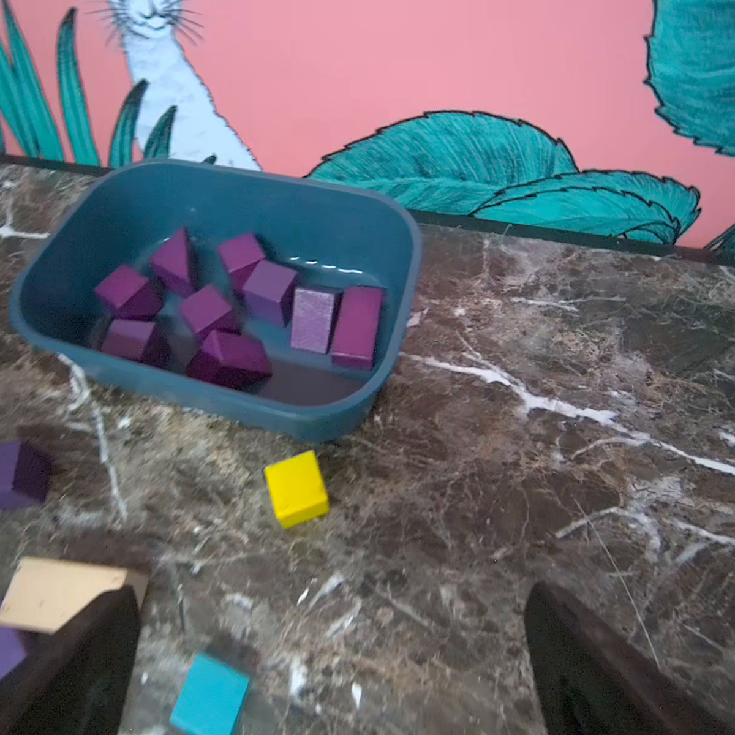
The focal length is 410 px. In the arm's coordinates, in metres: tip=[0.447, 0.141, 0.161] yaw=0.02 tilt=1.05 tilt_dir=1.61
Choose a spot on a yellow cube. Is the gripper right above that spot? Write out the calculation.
Yellow cube: at (296, 488)
Spot straight below the gripper: (337, 646)
Error right in the picture ≈ -0.021 m
Error up in the picture ≈ 0.068 m
Picture right, in the arm's axes = (cos(yaw), sin(yaw)) = (cos(0.02), sin(0.02)) = (1.000, 0.020)
Picture up, in the arm's axes = (-sin(yaw), cos(yaw)) = (-0.020, 1.000)
Move = error right × picture right + error up × picture up = -0.021 × (1.000, 0.020) + 0.068 × (-0.020, 1.000) = (-0.022, 0.068) m
Target = tip + move = (0.447, 0.141) + (-0.022, 0.068) = (0.425, 0.209) m
Distance to move = √((-0.022)² + 0.068²) = 0.071 m
Lined up (within 0.02 m)? 0.071 ≥ 0.02, so no
